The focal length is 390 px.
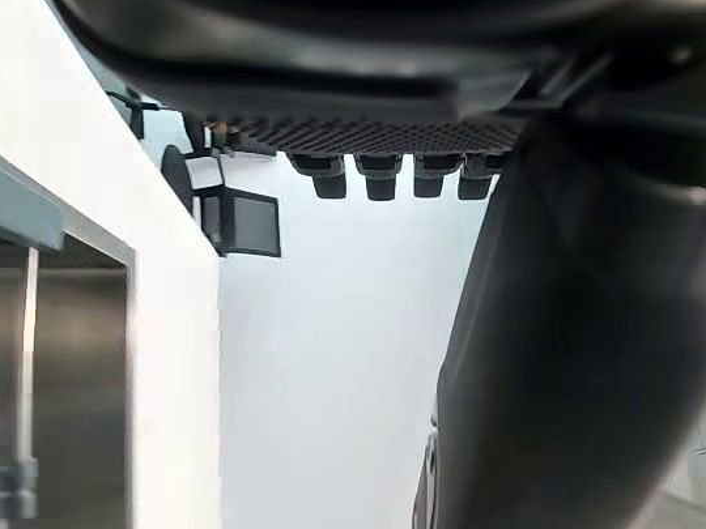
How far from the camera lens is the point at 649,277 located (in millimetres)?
43

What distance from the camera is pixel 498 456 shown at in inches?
2.29

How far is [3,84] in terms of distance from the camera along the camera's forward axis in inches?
10.68

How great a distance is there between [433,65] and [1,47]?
0.342 metres

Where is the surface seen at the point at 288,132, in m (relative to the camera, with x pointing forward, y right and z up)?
(0.065, -0.010, 0.022)

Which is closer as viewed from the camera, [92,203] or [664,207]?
[664,207]

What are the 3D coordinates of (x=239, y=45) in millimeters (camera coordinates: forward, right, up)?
(46, -13, 25)

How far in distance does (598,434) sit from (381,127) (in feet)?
0.183

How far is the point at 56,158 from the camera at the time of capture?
0.349 metres

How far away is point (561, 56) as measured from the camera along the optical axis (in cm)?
4.2

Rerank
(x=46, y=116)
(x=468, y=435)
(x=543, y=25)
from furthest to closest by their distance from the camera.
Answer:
(x=46, y=116), (x=468, y=435), (x=543, y=25)

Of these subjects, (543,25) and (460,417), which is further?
(460,417)

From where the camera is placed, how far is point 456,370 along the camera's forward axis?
0.064 metres

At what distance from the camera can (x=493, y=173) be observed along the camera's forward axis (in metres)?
0.092

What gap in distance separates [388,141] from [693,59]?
44 millimetres

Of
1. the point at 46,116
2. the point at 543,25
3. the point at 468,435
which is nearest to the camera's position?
the point at 543,25

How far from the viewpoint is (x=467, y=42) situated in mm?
42

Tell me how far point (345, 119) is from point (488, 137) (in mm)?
23

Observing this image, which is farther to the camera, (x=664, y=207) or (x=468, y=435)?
(x=468, y=435)

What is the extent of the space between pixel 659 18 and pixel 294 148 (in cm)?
5.7

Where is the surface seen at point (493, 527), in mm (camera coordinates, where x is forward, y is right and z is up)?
(62, 23, -43)

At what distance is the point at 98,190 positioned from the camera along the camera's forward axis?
17.43 inches
